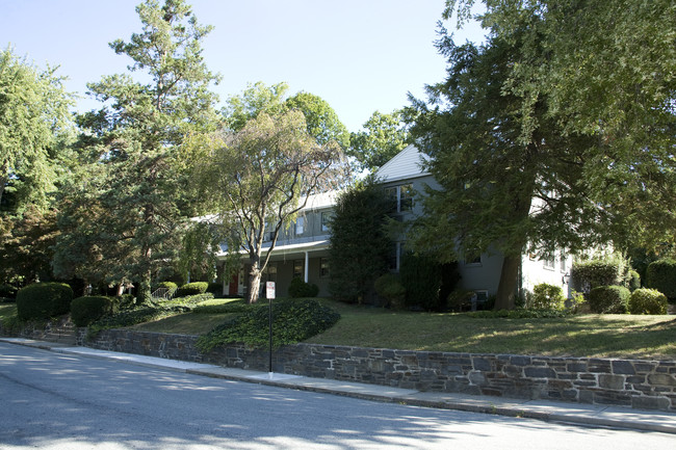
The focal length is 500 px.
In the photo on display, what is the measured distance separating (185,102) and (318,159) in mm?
11781

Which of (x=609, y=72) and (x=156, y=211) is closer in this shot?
(x=609, y=72)

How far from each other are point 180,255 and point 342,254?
7.42 metres

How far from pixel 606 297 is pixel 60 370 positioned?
17.9 m

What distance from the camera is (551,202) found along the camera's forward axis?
1571 centimetres

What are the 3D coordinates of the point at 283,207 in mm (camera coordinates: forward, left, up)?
(21047, 2300, 745)

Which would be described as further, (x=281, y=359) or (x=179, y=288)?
(x=179, y=288)

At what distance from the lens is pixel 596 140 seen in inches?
548

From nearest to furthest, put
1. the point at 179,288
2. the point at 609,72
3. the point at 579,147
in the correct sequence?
the point at 609,72, the point at 579,147, the point at 179,288

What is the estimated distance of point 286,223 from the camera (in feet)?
71.4

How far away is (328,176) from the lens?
1973cm

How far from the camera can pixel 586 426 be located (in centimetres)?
831

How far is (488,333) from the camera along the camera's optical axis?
1253cm

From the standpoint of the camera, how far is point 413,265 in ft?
71.8

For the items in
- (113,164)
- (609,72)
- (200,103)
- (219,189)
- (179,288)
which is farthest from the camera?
(179,288)

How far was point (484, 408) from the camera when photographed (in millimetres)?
9539

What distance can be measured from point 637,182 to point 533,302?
1023cm

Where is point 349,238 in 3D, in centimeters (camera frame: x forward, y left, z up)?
(2366, -57, -64)

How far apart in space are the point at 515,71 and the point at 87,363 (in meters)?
14.9

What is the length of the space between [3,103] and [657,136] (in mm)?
34064

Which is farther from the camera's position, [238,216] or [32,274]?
[32,274]

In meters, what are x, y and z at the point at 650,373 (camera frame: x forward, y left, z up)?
(9.23, -5.77, -2.75)

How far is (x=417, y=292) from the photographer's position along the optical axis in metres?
21.4
